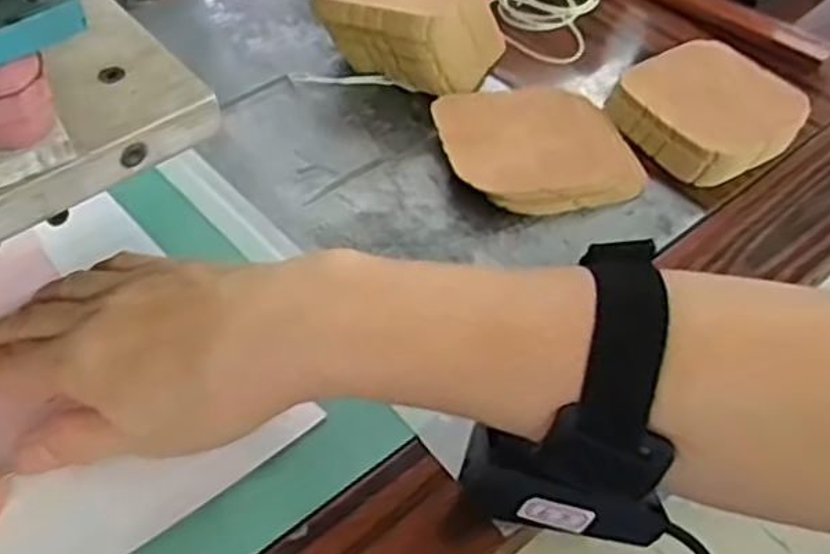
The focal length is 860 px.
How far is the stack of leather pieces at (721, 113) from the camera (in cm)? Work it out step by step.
Endpoints: (634, 66), (775, 159)
Physical size ≈ 9.4 cm
Size in the image = √((775 − 634)² + (159 − 66)²) = 169 px
Depth = focal length × physical size / size in the image = 860 × 9.4 / 169 = 47.8 cm
